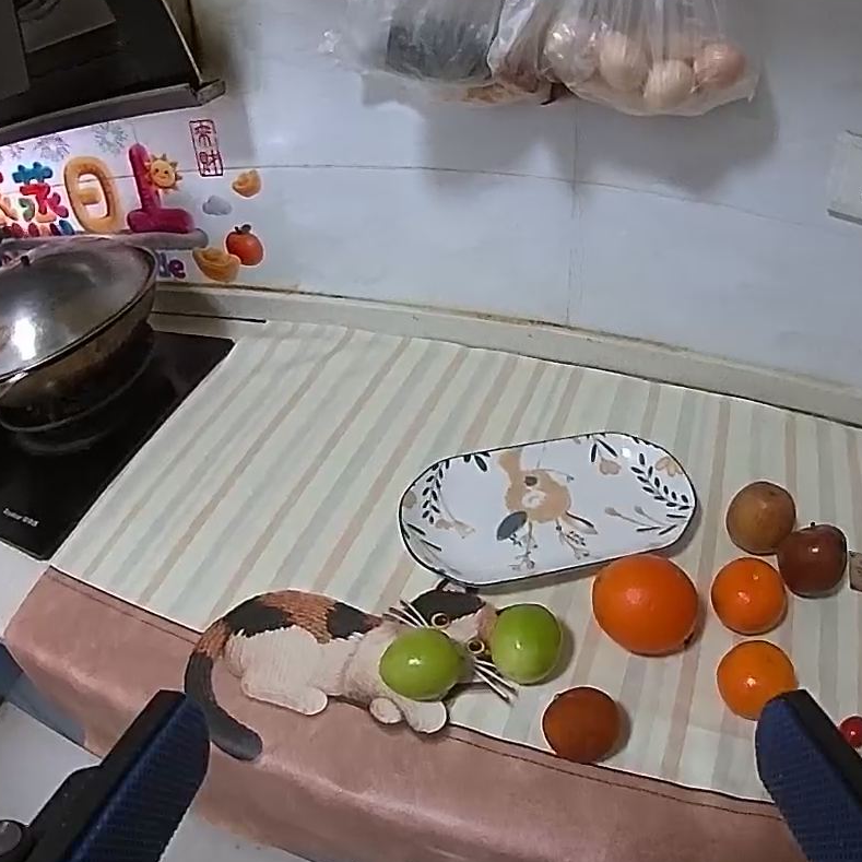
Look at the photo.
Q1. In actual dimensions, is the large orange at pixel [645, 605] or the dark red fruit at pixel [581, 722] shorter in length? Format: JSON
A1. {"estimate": "dark red fruit"}

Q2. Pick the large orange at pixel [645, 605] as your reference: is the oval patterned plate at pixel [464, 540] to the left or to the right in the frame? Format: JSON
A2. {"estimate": "left"}

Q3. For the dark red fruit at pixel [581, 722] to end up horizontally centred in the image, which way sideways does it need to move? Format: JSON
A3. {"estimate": "left"}

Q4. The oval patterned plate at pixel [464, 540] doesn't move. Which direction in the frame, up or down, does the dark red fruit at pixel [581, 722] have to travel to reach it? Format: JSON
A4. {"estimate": "up"}

